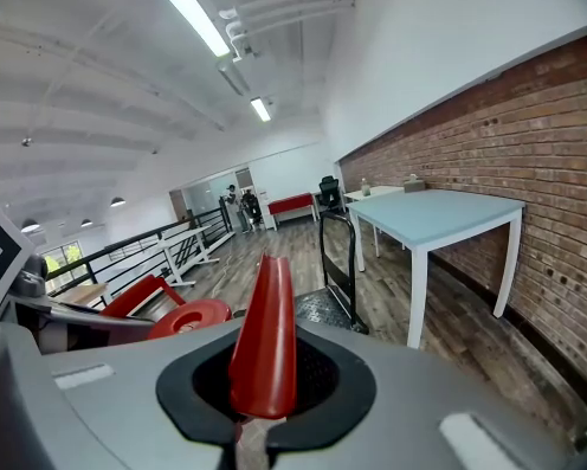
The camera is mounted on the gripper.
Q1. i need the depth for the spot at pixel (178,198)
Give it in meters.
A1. about 5.267 m

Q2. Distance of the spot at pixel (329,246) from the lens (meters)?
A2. about 2.765 m

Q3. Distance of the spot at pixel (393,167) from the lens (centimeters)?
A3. about 200.3 cm

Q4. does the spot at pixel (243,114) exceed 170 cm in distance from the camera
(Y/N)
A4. Y

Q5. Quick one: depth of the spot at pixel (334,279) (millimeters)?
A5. about 1134 mm

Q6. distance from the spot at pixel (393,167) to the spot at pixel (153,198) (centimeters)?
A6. about 691.1 cm

